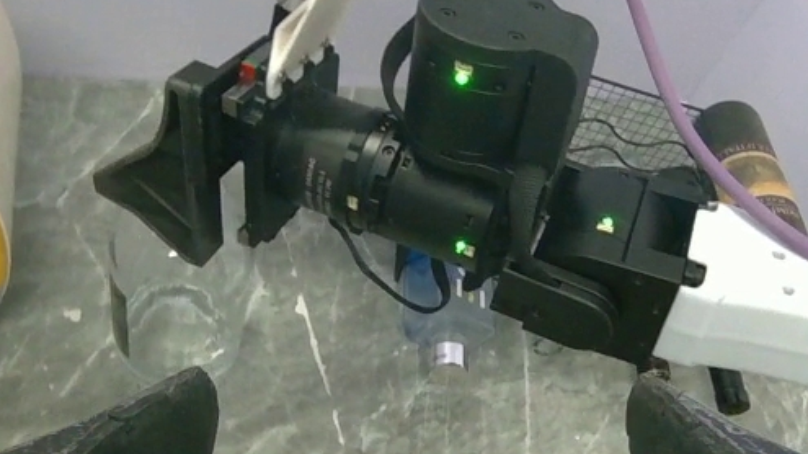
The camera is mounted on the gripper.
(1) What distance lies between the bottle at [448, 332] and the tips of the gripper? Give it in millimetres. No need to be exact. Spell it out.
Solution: Four hundred twenty-one millimetres
